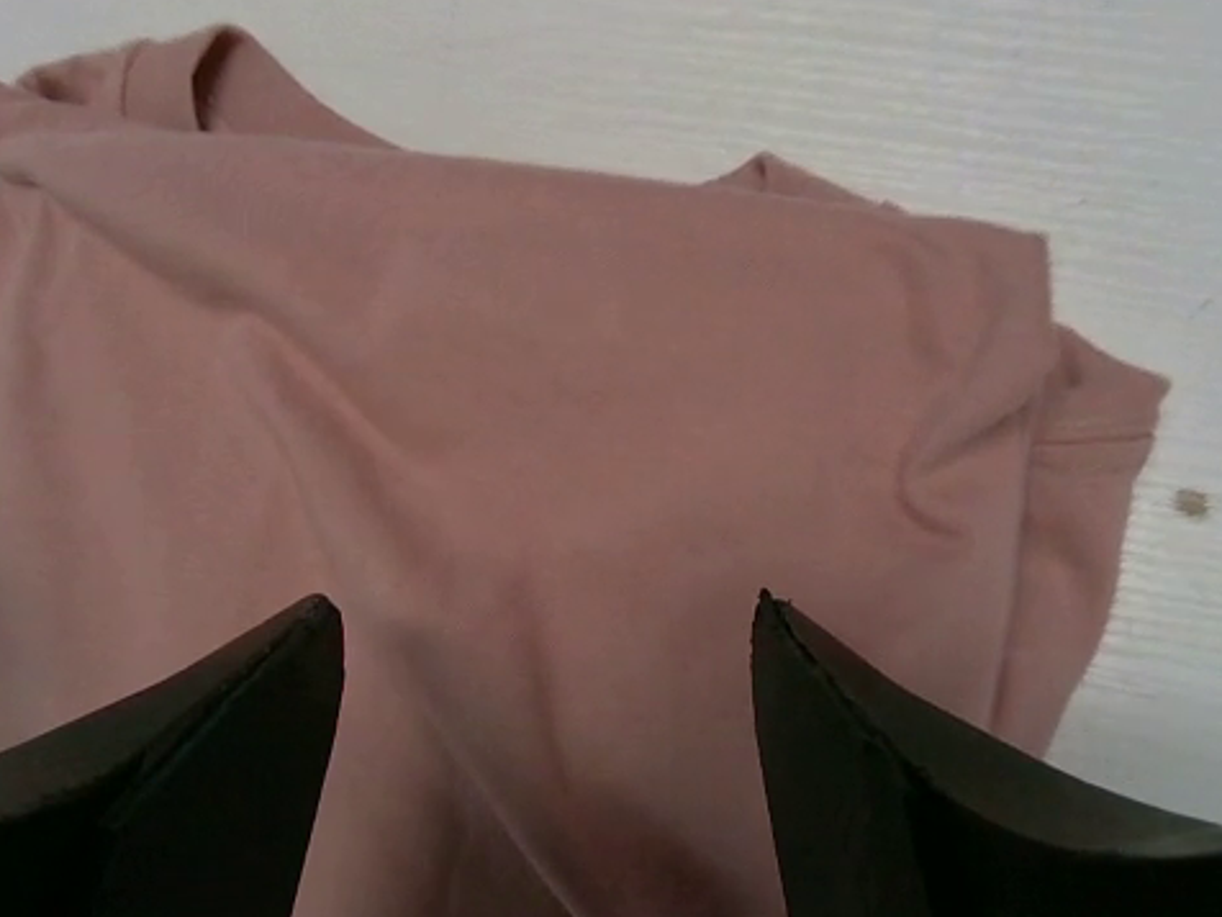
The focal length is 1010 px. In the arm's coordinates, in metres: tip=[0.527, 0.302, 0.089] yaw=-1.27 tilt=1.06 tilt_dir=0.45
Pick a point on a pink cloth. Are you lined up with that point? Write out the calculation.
Pink cloth: pixel (260, 355)
Where the gripper would land if it went straight down: (598, 630)
Gap right in the picture ≈ -0.071 m
Gap up in the picture ≈ 0.055 m
Picture right, in the arm's axes = (cos(yaw), sin(yaw)) = (cos(-1.27), sin(-1.27)) = (0.296, -0.955)
Picture up, in the arm's axes = (-sin(yaw), cos(yaw)) = (0.955, 0.296)
Move = gap right × picture right + gap up × picture up = -0.071 × (0.296, -0.955) + 0.055 × (0.955, 0.296) = (0.032, 0.084) m
New position = tip + move = (0.527, 0.302) + (0.032, 0.084) = (0.559, 0.386) m
Length of the move = √(0.032² + 0.084²) = 0.090 m
Lined up (within 0.02 m)? 0.090 ≥ 0.02, so no
